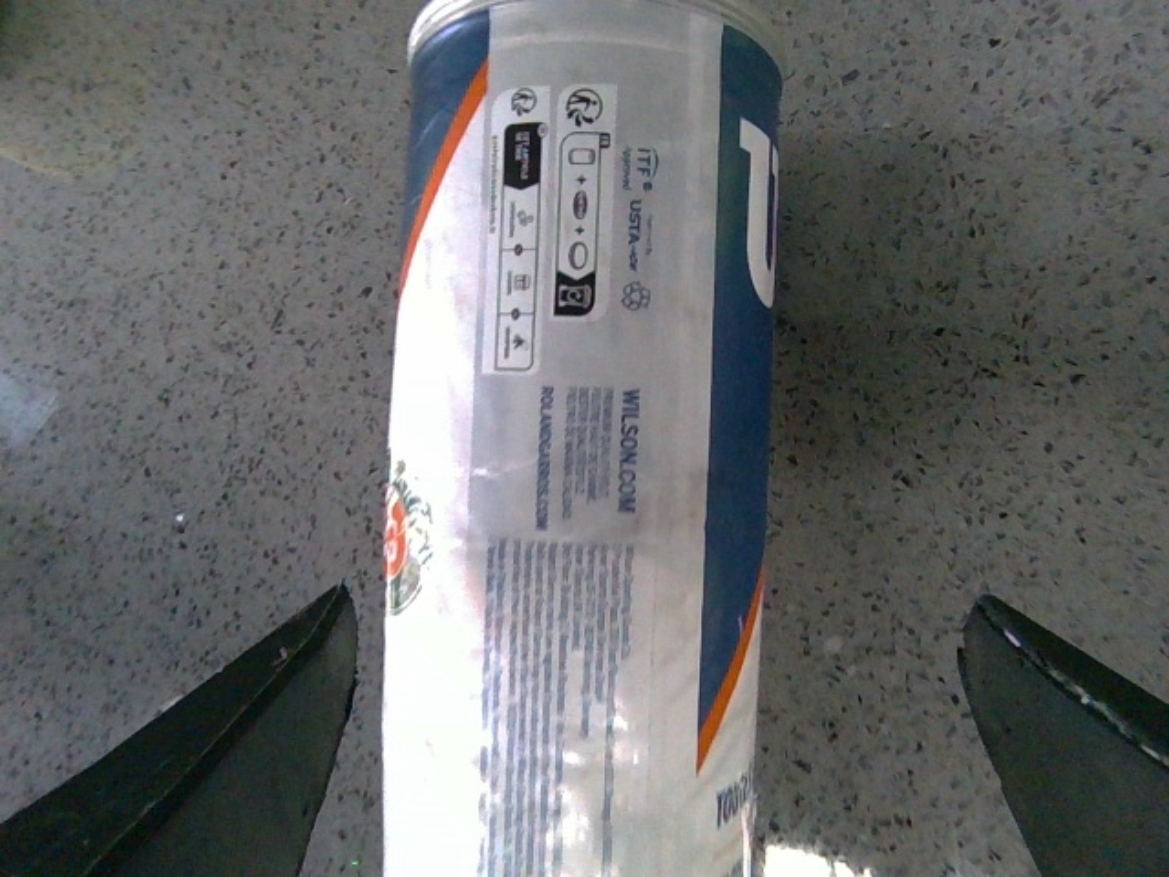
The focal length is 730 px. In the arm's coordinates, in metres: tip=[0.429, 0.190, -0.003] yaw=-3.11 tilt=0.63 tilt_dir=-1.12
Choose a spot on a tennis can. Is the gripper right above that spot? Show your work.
Tennis can: at (585, 459)
Where the gripper would land: (647, 605)
Offset right in the image ≈ -0.008 m
Offset up in the image ≈ 0.020 m
Image right, in the arm's axes = (cos(yaw), sin(yaw)) = (cos(-3.11), sin(-3.11)) = (-1.000, -0.032)
Image up, in the arm's axes = (-sin(yaw), cos(yaw)) = (0.032, -1.000)
Move = offset right × image right + offset up × image up = -0.008 × (-1.000, -0.032) + 0.020 × (0.032, -1.000) = (0.009, -0.020) m
New position = tip + move = (0.429, 0.190) + (0.009, -0.020) = (0.438, 0.170) m
Distance to move = √(0.009² + (-0.020)²) = 0.022 m
Lined up (within 0.02 m)? 0.022 ≥ 0.02, so no
